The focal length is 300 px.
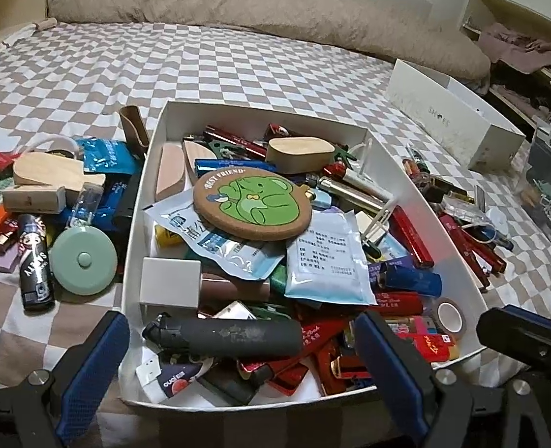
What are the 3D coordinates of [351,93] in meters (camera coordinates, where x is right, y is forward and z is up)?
(0.184, 0.652, 0.306)

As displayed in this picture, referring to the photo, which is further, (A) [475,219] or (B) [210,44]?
(B) [210,44]

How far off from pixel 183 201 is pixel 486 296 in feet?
1.080

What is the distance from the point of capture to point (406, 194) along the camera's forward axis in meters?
0.317

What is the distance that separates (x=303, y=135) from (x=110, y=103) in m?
0.296

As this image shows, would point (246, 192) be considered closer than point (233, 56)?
Yes

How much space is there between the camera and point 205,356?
0.151 metres

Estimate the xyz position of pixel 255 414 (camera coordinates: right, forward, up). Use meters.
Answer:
(-0.009, 0.160, -0.117)

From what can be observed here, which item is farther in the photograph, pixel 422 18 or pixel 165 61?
pixel 422 18

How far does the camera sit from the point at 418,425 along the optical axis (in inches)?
2.34

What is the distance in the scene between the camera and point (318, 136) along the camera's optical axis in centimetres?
37.6

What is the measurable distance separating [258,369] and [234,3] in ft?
3.715

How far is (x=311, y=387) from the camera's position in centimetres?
17.6

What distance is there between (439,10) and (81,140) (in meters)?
1.815

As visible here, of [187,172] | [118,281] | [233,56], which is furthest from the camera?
[233,56]

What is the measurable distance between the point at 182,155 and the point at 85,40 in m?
0.646

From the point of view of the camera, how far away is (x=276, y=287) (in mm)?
199

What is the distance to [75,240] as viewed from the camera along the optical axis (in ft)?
0.570

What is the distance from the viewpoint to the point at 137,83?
0.454 metres

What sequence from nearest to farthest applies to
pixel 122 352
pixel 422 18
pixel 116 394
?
pixel 122 352
pixel 116 394
pixel 422 18

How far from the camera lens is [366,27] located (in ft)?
3.085

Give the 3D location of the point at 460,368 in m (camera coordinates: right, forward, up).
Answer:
(0.170, 0.210, -0.125)

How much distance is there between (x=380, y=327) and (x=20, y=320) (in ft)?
0.689
